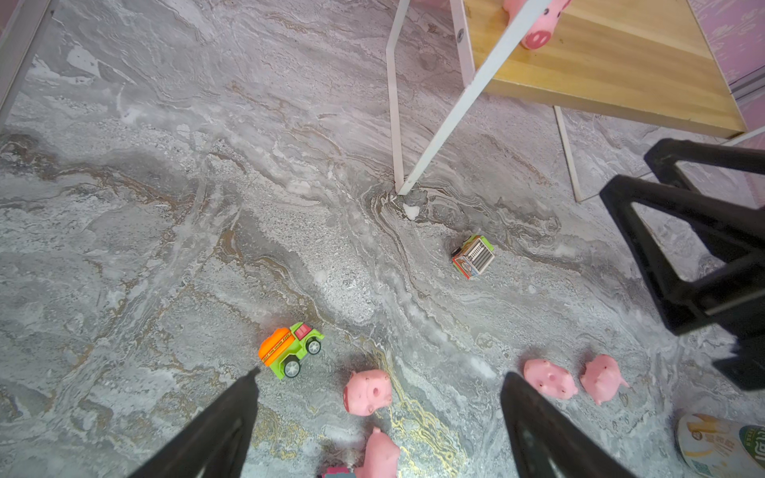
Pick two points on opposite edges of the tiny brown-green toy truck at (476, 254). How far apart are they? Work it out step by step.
Real span ≈ 4.3 cm
Opposite edges: (459, 271), (489, 242)
Span in the image = sqrt((489 - 459)^2 + (271 - 242)^2) = 42 px
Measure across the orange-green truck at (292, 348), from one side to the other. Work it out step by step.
Real span ≈ 3.3 cm
Opposite edges: (274, 331), (303, 359)
Span in the image = sqrt((303 - 274)^2 + (359 - 331)^2) = 40 px
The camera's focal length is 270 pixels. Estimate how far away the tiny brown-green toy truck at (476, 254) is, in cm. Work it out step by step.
Depth = focal length * real span / span in the image = 270 * 4.3 / 42 = 27.6 cm
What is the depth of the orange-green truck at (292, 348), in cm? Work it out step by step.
Depth = focal length * real span / span in the image = 270 * 3.3 / 40 = 22.3 cm
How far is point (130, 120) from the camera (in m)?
0.260
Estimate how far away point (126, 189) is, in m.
0.245
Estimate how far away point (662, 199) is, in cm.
14.1
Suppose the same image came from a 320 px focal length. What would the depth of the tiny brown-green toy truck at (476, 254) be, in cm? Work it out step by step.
Depth = focal length * real span / span in the image = 320 * 4.3 / 42 = 32.8 cm
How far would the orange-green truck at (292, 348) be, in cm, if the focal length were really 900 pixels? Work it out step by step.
Depth = focal length * real span / span in the image = 900 * 3.3 / 40 = 74.2 cm
